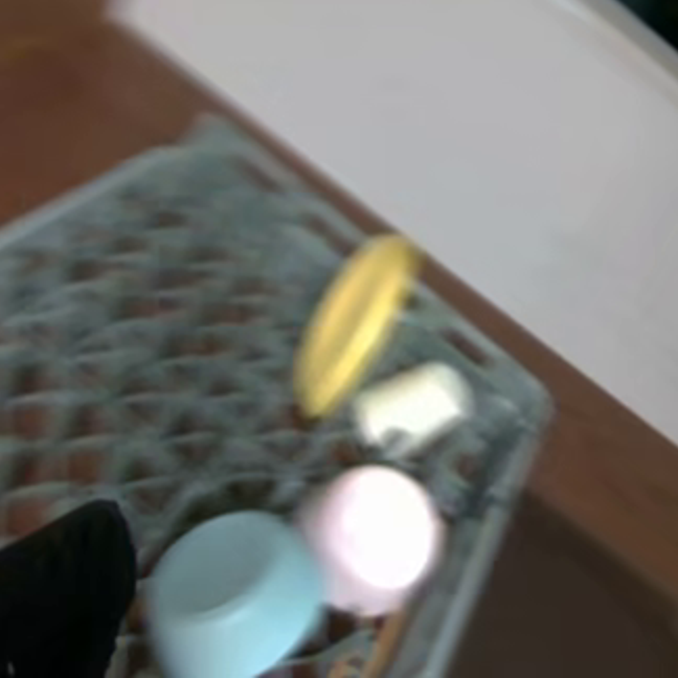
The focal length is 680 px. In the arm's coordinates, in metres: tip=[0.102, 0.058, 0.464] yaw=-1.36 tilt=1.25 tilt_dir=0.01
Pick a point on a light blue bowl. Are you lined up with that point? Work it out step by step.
Light blue bowl: pixel (233, 584)
Going straight down, the gripper lands: below the image
Error right in the image ≈ 0.074 m
Error up in the image ≈ 0.119 m
Image right, in the arm's axes = (cos(yaw), sin(yaw)) = (cos(-1.36), sin(-1.36)) = (0.209, -0.978)
Image up, in the arm's axes = (-sin(yaw), cos(yaw)) = (0.978, 0.209)
Move = error right × image right + error up × image up = 0.074 × (0.209, -0.978) + 0.119 × (0.978, 0.209) = (0.132, -0.048) m
Goal = tip + move = (0.102, 0.058) + (0.132, -0.048) = (0.234, 0.010) m
Distance to move = √(0.132² + (-0.048)²) = 0.140 m
Lined up (within 0.02 m)? 0.140 ≥ 0.02, so no
